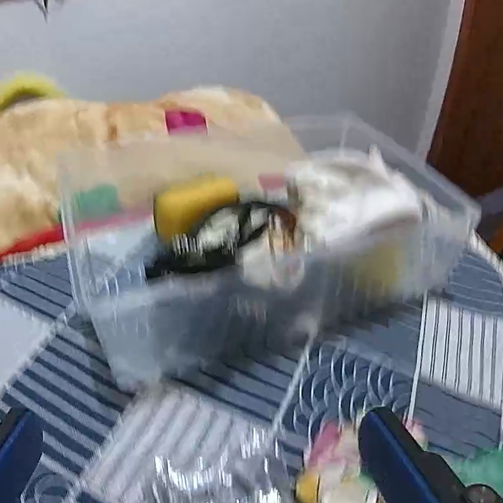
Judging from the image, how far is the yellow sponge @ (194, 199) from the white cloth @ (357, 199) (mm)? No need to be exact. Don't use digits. one hundred fifteen millimetres
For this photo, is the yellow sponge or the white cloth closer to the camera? the white cloth
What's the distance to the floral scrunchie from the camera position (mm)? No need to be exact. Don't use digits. one hundred fifty-nine millimetres
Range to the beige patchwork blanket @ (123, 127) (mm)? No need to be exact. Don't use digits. six hundred seventy-two millimetres
